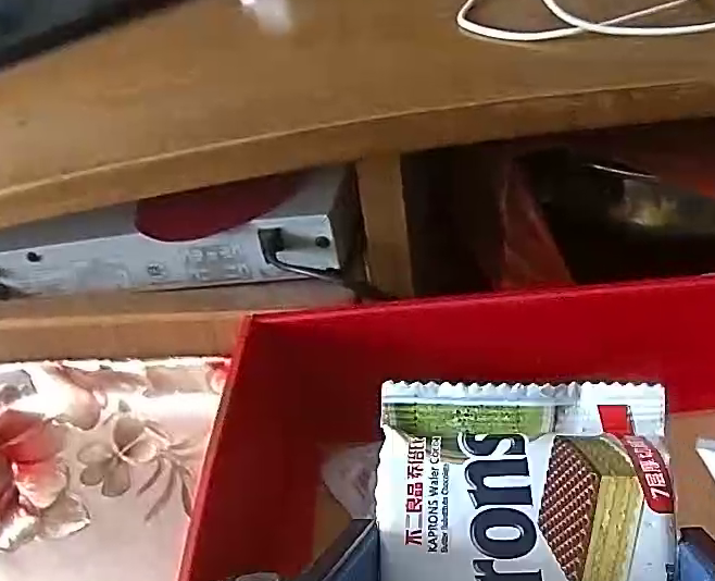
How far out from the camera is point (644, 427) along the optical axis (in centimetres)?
14.4

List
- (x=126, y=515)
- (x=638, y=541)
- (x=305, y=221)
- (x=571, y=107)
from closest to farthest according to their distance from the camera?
(x=638, y=541), (x=571, y=107), (x=126, y=515), (x=305, y=221)

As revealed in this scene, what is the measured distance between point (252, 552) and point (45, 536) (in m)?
0.13

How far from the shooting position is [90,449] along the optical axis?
15.04 inches

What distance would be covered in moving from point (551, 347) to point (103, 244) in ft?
0.78

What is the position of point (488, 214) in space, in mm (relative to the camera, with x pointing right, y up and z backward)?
(66, 39, -412)

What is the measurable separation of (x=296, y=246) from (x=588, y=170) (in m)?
0.16

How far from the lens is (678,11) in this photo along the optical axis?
0.36m

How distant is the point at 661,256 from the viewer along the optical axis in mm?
454

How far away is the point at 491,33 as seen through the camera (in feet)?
1.18

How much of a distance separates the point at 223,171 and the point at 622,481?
0.23 m

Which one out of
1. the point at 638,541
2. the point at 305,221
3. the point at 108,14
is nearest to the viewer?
the point at 638,541

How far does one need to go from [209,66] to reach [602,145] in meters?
0.21

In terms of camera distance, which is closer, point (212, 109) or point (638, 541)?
point (638, 541)

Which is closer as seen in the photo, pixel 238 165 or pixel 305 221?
pixel 238 165

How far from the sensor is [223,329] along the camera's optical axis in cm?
36.7

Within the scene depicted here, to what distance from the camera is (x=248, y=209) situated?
399 millimetres

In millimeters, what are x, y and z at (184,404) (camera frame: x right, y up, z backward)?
(-85, -53, -385)

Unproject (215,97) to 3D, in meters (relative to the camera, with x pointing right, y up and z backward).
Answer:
(-0.066, 0.087, -0.360)

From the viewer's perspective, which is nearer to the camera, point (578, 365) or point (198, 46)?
point (578, 365)

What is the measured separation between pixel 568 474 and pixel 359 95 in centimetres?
22.7

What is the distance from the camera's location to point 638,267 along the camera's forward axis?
452 millimetres

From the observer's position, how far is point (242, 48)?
1.337 ft
